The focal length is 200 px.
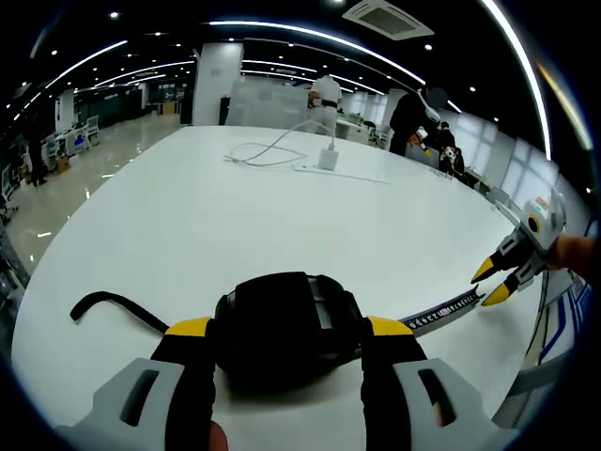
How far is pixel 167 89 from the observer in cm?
326.8

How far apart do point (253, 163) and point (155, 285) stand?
355 mm

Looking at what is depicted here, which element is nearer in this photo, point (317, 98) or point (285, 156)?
point (285, 156)

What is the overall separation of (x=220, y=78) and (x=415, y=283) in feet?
14.878

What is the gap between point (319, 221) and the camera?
0.961 feet

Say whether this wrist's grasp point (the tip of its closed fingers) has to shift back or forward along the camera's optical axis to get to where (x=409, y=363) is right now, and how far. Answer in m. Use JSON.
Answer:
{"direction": "back", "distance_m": 0.059}

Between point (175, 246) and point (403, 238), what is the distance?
1.106 feet

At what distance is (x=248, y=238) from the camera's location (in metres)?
0.236

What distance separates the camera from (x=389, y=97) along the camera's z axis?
472.2cm

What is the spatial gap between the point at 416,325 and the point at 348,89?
6862mm

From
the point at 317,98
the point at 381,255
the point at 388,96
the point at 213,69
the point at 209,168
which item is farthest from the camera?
the point at 388,96

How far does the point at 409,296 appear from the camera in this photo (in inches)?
7.86

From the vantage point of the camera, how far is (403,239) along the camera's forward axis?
29.9 cm

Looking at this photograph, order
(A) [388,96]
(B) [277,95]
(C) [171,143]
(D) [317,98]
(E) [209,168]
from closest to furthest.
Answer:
(E) [209,168]
(C) [171,143]
(B) [277,95]
(D) [317,98]
(A) [388,96]

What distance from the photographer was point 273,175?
16.00 inches

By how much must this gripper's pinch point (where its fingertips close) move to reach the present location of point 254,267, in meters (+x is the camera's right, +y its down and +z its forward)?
(-0.047, -0.018, 0.086)

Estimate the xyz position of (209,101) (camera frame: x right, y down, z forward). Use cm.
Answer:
(-178.7, -263.7, 324.1)

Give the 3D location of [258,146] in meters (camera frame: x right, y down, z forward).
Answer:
(-0.117, -0.262, 0.585)

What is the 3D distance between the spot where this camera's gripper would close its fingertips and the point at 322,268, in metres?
0.107

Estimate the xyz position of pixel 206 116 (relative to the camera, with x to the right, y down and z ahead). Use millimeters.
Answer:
(-1896, -2383, 3407)

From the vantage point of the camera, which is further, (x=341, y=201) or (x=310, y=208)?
(x=341, y=201)

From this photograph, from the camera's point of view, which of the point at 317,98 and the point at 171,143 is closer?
the point at 171,143

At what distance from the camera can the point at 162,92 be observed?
326.9 cm

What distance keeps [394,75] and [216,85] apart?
4408 mm

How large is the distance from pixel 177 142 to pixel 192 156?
19.8 cm

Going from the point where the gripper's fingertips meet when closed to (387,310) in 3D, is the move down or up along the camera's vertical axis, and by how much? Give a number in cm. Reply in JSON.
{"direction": "down", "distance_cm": 2.8}

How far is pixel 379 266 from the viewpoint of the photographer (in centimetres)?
23.5
